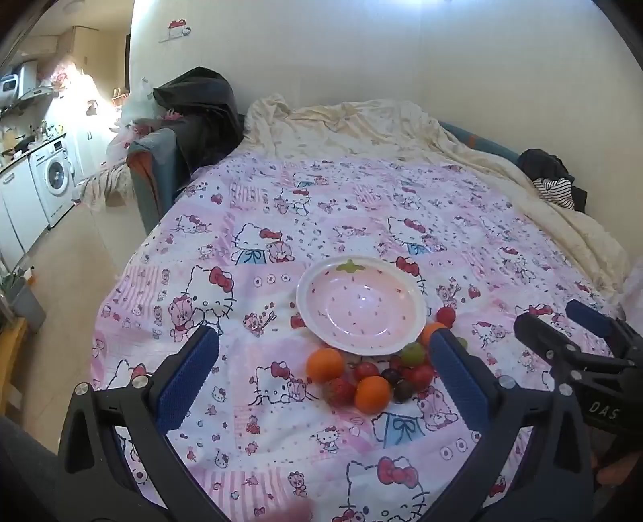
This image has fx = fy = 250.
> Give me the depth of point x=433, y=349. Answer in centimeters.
Looks like 10.1 cm.
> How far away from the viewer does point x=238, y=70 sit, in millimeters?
The depth is 1137 mm.
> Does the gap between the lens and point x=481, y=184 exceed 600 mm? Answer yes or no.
yes
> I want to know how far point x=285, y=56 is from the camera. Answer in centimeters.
It's about 115.8 cm away.
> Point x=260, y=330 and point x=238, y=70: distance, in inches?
It comes to 61.1 in.
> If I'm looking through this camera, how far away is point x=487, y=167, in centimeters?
Depth: 88.0 cm.
